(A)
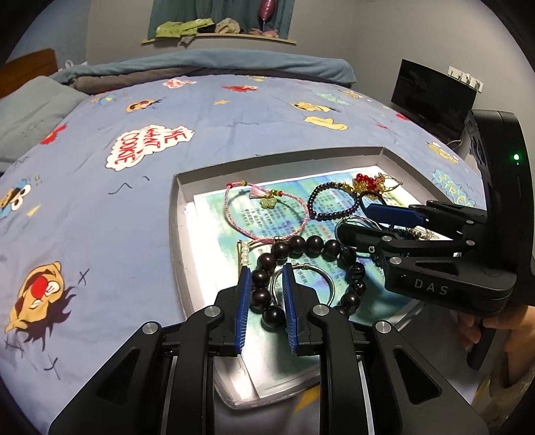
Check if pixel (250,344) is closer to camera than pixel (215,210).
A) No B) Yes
B

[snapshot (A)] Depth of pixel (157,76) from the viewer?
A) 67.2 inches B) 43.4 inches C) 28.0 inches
C

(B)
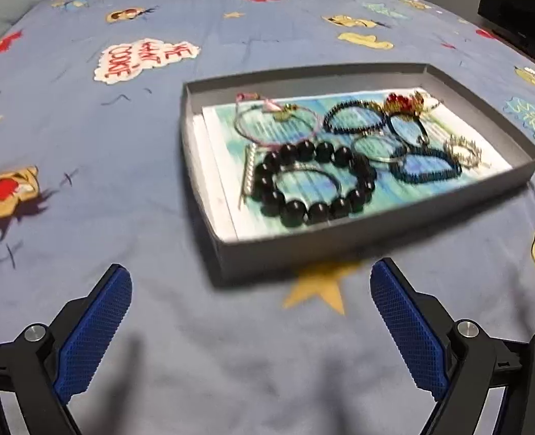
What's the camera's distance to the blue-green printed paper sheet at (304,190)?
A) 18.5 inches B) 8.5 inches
B

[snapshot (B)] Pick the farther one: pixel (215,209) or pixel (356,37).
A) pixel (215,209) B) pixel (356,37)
B

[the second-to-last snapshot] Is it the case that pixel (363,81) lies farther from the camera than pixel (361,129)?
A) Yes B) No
A

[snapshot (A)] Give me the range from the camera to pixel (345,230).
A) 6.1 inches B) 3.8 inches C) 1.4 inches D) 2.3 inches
A

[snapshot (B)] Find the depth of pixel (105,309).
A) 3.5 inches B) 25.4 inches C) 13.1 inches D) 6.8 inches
A

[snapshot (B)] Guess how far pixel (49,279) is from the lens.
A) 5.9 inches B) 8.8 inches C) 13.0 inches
A

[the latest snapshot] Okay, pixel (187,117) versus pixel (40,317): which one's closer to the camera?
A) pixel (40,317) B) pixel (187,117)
A

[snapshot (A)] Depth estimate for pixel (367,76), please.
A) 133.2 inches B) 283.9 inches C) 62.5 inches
C

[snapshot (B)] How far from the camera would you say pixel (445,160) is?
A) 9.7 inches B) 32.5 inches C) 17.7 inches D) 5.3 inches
A

